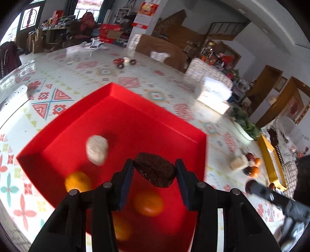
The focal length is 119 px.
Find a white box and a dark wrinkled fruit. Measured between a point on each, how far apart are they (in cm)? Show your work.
White box: at (213, 95), depth ≈ 39.5 cm
Dark wrinkled fruit: at (155, 170), depth ≈ 10.4 cm
Gap in the image plane ≈ 27.7 cm
Depth gap = 39.5 - 10.4 = 29.1 cm
Distance = sqrt(gap in the image plane^2 + depth gap^2) = sqrt(27.7^2 + 29.1^2) = 40.2 cm
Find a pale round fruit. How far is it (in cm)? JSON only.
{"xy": [97, 149], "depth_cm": 13.0}
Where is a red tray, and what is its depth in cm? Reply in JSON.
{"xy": [124, 101], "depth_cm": 24.8}
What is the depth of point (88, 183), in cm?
10.5
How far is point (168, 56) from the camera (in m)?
0.767
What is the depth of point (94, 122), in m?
0.188
